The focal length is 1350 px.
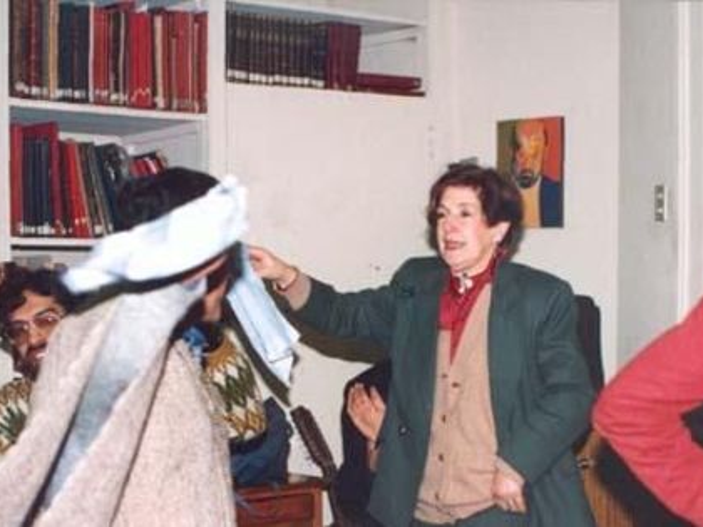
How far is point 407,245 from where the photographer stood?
13.8ft

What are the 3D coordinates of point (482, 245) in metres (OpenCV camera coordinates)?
(0.29, -0.04, 2.97)

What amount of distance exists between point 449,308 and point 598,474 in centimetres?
94

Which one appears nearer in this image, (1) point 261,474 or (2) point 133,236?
(2) point 133,236

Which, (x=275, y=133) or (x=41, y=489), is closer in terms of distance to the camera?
(x=41, y=489)

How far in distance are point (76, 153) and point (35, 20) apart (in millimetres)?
372

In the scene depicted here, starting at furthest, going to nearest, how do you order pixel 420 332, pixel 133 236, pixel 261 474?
1. pixel 261 474
2. pixel 420 332
3. pixel 133 236

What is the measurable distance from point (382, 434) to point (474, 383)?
29 cm

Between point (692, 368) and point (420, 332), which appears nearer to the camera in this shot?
point (692, 368)

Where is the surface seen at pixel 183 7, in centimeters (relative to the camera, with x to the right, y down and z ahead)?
(-49, -74, 391)

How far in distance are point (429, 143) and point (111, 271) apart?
9.01 ft

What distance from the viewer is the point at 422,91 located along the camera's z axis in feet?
14.1

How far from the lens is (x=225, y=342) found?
2.96 m

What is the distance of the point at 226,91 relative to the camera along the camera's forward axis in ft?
12.7

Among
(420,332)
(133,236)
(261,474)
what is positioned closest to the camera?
(133,236)

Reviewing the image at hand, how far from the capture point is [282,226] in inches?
155

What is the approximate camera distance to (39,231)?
11.8 ft

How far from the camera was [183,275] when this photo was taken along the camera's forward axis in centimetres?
167

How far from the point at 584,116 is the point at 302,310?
1391 mm

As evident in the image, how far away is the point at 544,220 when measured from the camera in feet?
13.5

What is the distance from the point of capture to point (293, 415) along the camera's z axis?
3.85 m

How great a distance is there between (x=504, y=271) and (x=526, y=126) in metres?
1.30

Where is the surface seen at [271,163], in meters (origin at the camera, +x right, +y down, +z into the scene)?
(-0.23, -0.29, 3.92)
